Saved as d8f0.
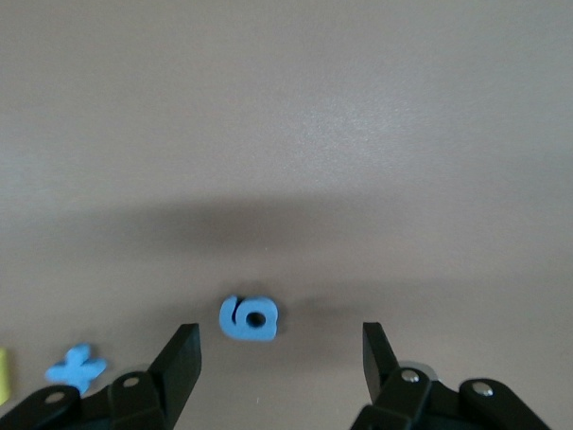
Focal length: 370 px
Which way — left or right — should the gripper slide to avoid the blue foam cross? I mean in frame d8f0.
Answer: Right.
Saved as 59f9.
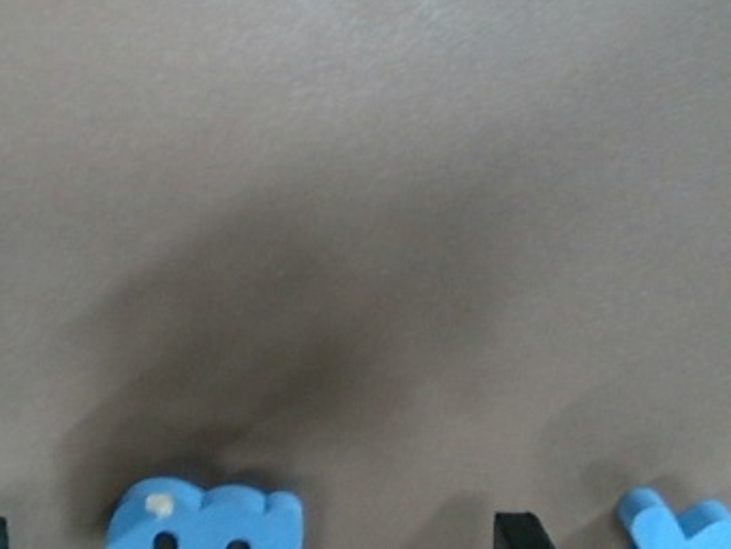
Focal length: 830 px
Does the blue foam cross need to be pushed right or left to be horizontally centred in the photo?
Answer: Left.
